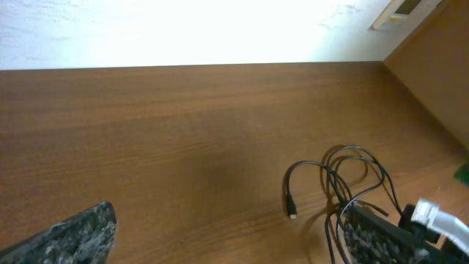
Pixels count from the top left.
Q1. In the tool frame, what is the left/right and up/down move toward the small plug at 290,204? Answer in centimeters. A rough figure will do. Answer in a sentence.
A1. Aligning the claw with the small plug at 290,204 in the gripper's own frame takes 11 centimeters right and 25 centimeters down.

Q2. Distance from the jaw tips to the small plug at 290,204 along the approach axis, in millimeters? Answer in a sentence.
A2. Ignoring sideways offset, the small plug at 290,204 is ahead of the fingertips along the tool axis by 277 millimeters.

